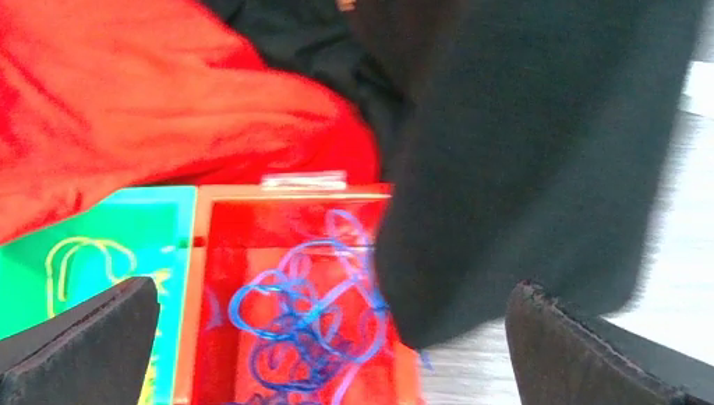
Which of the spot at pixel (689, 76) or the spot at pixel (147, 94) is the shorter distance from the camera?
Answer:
spot at pixel (689, 76)
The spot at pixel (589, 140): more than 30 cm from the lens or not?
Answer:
No.
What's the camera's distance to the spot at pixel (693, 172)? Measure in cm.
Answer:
41.1
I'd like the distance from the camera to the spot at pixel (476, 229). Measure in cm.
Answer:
17.0
